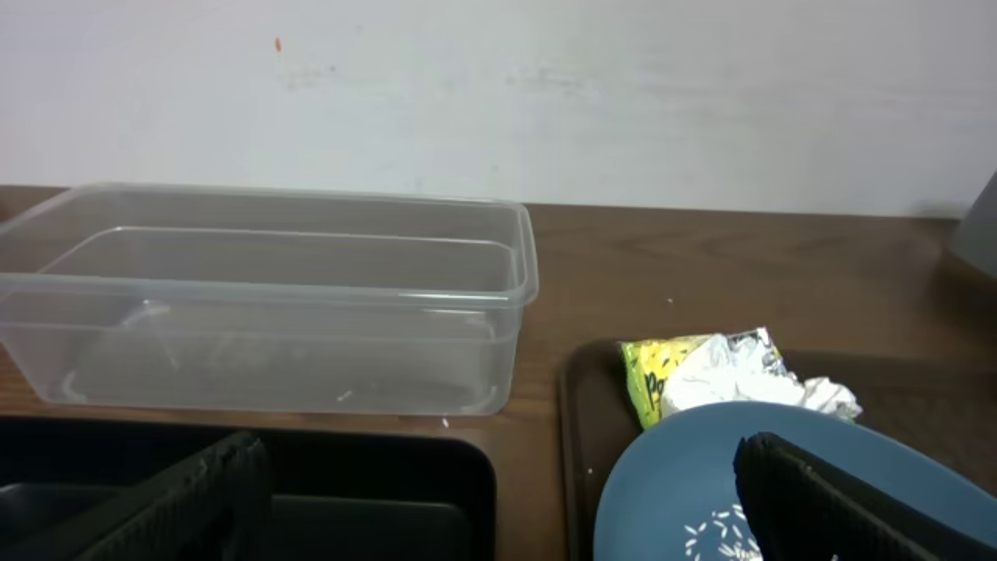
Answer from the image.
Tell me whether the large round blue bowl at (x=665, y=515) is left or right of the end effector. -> right
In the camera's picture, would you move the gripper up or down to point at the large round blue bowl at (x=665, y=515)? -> down
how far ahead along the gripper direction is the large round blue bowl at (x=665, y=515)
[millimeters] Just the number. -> 105
